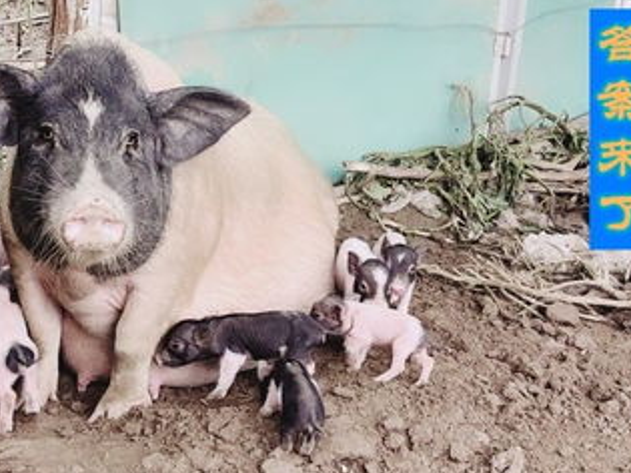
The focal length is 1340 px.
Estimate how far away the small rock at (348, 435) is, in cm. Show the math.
Edges: (321, 441), (377, 441)
Real size ≈ 15.6 cm
Apparent size = 377 - 321 = 56 px
Depth = focal length · real size / apparent size = 1340 · 15.6 / 56 = 373.3 cm
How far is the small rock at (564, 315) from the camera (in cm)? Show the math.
Edges: (544, 311), (580, 315)
Real size ≈ 12.6 cm
Apparent size = √((580 - 544)² + (315 - 311)²) = 36 px
Depth = focal length · real size / apparent size = 1340 · 12.6 / 36 = 469.0 cm
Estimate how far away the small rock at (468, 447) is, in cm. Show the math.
Edges: (448, 444), (489, 444)
Real size ≈ 11.4 cm
Apparent size = 489 - 448 = 41 px
Depth = focal length · real size / apparent size = 1340 · 11.4 / 41 = 372.6 cm
